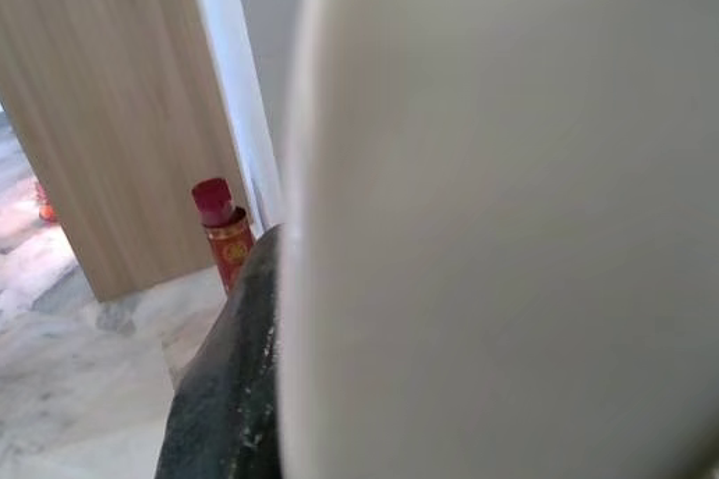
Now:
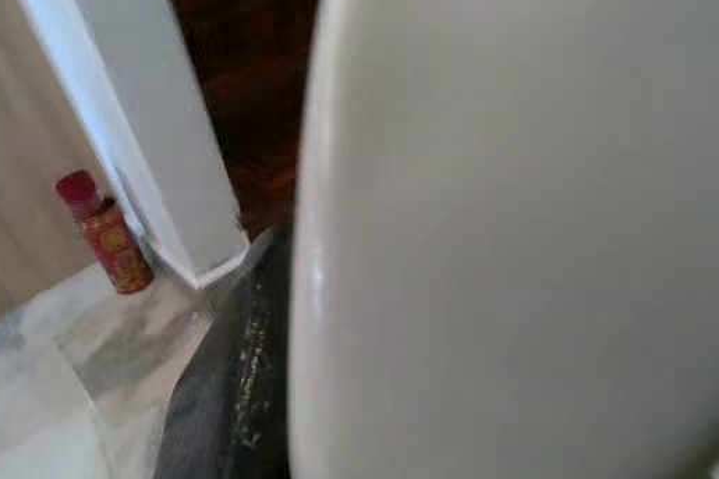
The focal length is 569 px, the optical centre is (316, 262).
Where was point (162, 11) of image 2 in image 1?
hidden
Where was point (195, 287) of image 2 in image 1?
hidden
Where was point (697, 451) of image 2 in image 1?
on the gripper
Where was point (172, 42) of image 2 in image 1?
hidden
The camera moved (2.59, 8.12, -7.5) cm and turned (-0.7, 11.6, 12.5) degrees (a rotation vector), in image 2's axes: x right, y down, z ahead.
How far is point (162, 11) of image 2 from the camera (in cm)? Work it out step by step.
Same point in image 1: hidden, so can't triangulate
Estimated depth: about 92.1 cm
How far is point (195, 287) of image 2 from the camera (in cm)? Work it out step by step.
Same point in image 1: hidden, so can't triangulate
Estimated depth: about 118.5 cm
